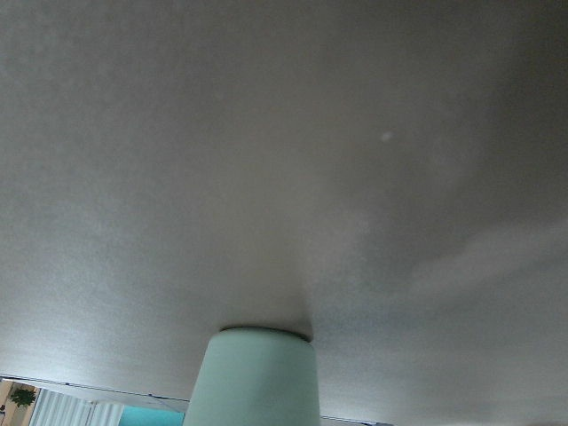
- depth order pixel (249, 146) vs pixel (64, 239) - farther: Pixel (64, 239)
- depth order pixel (283, 201) vs pixel (399, 106) - farther: Pixel (283, 201)
- point-to-point distance pixel (249, 146)–pixel (66, 120): 0.034 m
- pixel (159, 76) depth from viewpoint: 0.064 m
